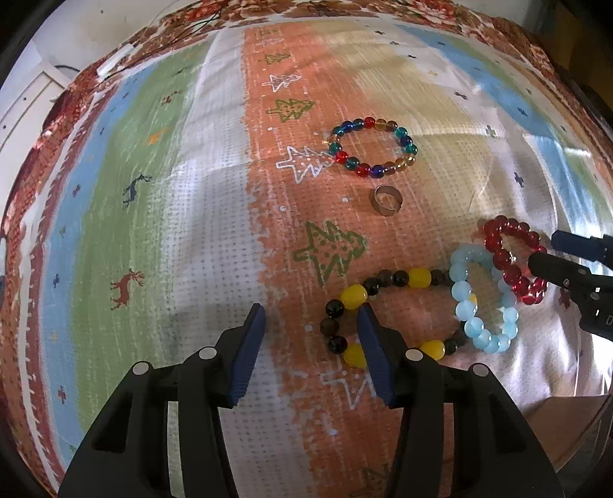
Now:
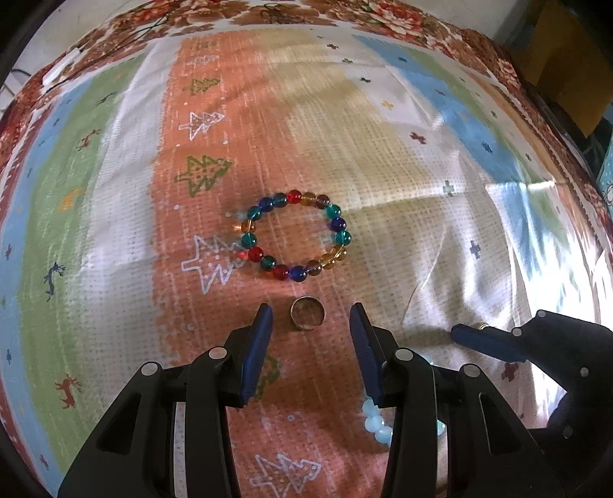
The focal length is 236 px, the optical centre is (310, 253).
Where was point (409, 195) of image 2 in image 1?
[458, 130]
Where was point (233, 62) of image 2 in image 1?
[297, 42]
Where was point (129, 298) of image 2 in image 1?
[221, 191]
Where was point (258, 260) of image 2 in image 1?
[344, 162]
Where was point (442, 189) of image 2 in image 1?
[485, 131]
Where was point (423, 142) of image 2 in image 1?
[466, 98]
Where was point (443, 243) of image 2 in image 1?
[492, 166]
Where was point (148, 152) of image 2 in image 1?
[235, 100]
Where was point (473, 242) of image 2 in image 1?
[517, 174]
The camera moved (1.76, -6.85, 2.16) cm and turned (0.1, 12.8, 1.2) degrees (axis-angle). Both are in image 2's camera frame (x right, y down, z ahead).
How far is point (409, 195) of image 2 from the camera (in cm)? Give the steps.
Same point in image 1: (458, 130)
Lens distortion: too large to triangulate
Depth ≈ 16.7 cm
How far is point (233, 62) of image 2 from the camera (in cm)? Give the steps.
Same point in image 1: (297, 42)
Lens distortion: too large to triangulate
Depth ≈ 21.0 cm
